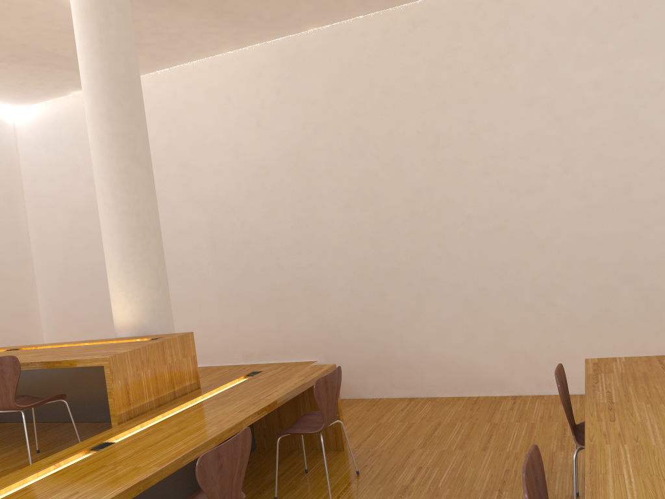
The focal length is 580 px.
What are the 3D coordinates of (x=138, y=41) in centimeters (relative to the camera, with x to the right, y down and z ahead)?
(-178, -190, 527)

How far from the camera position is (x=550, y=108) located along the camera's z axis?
4.58 m

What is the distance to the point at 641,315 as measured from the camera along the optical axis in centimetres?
440

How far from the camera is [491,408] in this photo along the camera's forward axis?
454 cm

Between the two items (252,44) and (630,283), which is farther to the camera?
(252,44)

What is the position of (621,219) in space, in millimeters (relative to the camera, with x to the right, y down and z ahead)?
(2217, -226, 4414)

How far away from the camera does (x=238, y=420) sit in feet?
9.73

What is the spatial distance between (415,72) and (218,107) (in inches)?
80.8

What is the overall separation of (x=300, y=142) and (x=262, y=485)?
10.2ft

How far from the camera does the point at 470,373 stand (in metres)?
4.95

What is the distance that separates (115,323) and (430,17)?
3.58m

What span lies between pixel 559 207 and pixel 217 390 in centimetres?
297

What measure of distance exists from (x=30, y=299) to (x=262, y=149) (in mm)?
3569

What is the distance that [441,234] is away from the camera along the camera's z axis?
498 centimetres

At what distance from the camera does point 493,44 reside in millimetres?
4724

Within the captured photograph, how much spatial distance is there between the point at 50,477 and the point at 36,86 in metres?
5.03

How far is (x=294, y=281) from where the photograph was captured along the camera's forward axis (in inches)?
220

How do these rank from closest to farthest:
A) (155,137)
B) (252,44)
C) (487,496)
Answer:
1. (487,496)
2. (252,44)
3. (155,137)

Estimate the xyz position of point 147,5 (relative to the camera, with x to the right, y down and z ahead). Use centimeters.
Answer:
(-147, -193, 456)

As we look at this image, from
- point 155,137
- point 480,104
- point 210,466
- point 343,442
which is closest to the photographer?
point 210,466

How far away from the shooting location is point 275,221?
5.63m

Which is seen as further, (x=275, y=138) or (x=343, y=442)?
(x=275, y=138)

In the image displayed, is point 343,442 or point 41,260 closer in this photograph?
point 343,442
